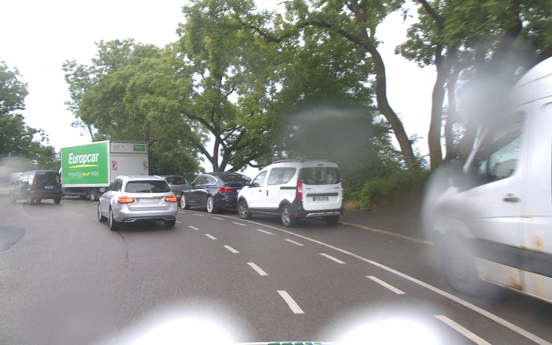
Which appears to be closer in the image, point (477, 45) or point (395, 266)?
point (395, 266)

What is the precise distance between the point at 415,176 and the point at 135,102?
1701 centimetres

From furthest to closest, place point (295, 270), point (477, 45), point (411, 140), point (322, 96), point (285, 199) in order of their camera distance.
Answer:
point (322, 96), point (411, 140), point (285, 199), point (477, 45), point (295, 270)

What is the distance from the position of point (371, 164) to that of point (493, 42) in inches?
431

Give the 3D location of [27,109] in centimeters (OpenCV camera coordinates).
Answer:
(-2450, -558, 4499)

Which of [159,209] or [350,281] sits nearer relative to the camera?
[350,281]

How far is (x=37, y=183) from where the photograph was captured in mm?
24939

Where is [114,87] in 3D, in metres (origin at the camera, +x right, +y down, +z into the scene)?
(-10.01, -4.71, 28.00)

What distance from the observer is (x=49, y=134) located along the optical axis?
158ft

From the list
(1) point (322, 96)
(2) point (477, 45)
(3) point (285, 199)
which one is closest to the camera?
(2) point (477, 45)

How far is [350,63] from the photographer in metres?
19.1

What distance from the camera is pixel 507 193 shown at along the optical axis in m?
4.90

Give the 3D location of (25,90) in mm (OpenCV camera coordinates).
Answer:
(-25559, -7570, 46443)

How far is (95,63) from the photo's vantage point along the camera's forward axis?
43.6 meters

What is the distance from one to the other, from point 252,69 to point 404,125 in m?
11.8

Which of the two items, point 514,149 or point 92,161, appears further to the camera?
point 92,161

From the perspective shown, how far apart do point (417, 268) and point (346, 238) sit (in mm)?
3630

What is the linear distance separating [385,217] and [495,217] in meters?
9.11

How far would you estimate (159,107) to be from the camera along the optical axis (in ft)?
75.7

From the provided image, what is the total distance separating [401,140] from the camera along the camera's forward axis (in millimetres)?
15584

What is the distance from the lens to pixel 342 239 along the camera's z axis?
35.6 feet

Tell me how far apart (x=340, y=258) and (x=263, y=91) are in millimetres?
13729

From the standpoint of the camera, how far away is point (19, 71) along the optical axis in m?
41.2
